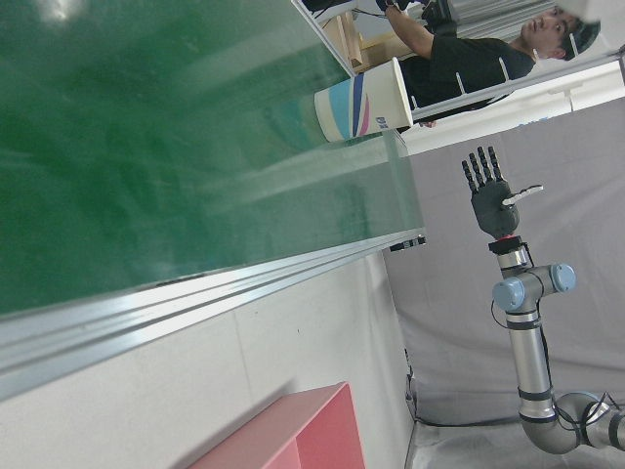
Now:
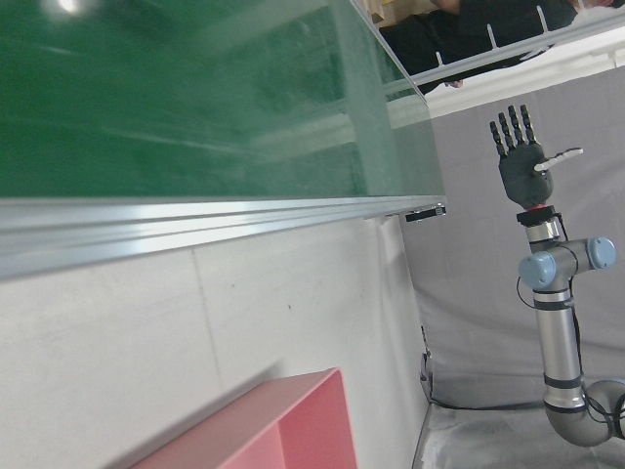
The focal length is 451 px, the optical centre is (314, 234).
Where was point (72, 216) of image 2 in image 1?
[253, 271]
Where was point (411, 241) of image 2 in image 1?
[393, 268]
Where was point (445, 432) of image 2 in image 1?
[431, 448]
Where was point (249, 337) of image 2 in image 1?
[270, 357]
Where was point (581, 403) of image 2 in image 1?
[552, 413]
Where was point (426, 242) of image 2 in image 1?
[407, 269]
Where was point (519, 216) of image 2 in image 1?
[490, 245]
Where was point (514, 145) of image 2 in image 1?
[483, 182]
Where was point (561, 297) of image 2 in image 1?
[530, 318]
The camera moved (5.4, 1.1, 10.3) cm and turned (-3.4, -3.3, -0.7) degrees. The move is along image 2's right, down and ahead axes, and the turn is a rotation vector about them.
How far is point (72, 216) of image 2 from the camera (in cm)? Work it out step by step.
In image 1: (253, 271)
Lens distortion: small
With the camera's turn undone = (253, 271) rotated by (3.4, 3.3, 0.7) degrees = (279, 243)
Disparity in x = 279 - 72 = 207 px
Pixels from centre = 279 - 314 = -35 px
Depth = (focal length · move right - pixels from centre · move ahead) / disparity = (451 · 5.4 - (-35) · 10.3) / 207 = (2435.4 - (-360.5)) / 207 = 2795.9 / 207 = 13.5 cm
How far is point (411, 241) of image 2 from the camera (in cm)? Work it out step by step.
In image 1: (393, 268)
Lens distortion: small
With the camera's turn undone = (393, 268) rotated by (3.4, 3.3, 0.7) degrees = (420, 243)
Disparity in x = 420 - 411 = 9 px, too small to triangulate
Estimated depth ≈ 158.0 cm
